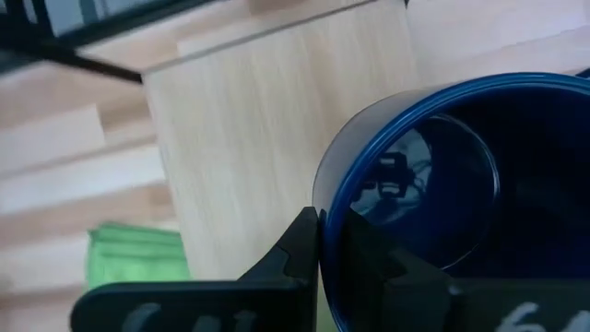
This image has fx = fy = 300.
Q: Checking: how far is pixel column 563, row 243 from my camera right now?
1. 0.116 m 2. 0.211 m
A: 1. 0.116 m
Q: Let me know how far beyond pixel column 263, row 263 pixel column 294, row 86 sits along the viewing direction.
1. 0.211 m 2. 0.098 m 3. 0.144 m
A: 3. 0.144 m
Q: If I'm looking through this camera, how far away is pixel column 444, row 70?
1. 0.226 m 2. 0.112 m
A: 1. 0.226 m
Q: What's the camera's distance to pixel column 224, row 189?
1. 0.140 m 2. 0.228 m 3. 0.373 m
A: 2. 0.228 m
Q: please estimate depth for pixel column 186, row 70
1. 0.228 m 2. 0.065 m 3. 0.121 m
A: 1. 0.228 m
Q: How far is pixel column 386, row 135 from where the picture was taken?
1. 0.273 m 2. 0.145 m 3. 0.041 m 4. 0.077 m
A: 4. 0.077 m
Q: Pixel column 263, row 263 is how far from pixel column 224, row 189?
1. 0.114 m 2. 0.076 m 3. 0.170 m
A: 3. 0.170 m
